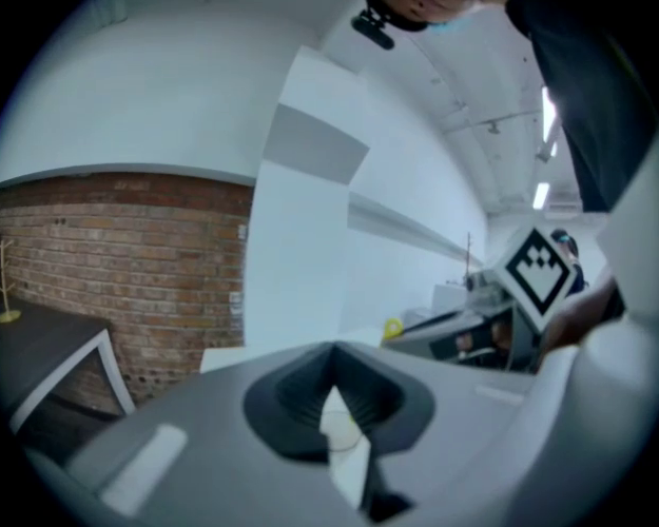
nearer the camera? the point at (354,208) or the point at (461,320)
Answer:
The point at (461,320)
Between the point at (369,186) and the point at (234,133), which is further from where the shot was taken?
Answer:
The point at (369,186)
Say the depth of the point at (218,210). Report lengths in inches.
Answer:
22.9 in
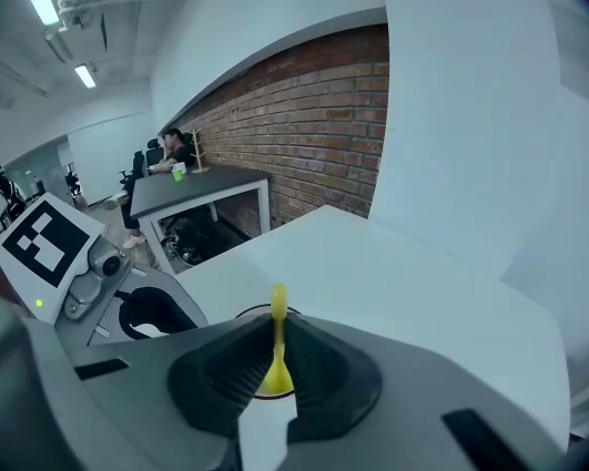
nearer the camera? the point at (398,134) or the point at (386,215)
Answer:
The point at (398,134)
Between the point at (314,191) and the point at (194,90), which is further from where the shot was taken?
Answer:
The point at (194,90)
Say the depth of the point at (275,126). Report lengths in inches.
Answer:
31.4 in
